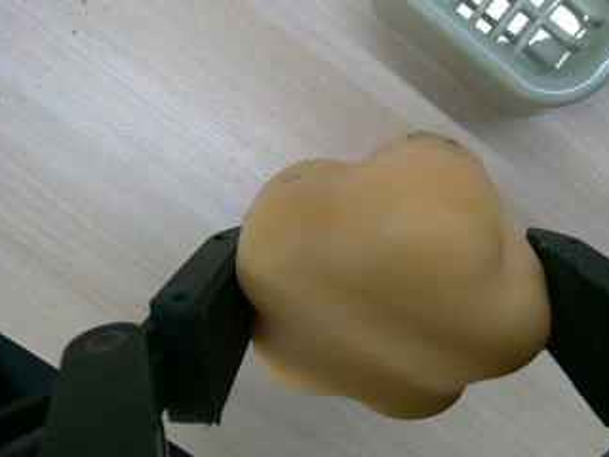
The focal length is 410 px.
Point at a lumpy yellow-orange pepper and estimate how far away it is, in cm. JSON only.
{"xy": [391, 277], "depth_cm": 6.9}
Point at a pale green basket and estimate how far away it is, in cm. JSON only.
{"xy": [533, 52], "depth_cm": 14.7}
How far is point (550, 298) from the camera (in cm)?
8.7
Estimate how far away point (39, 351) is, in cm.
19.9
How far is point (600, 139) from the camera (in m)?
0.16
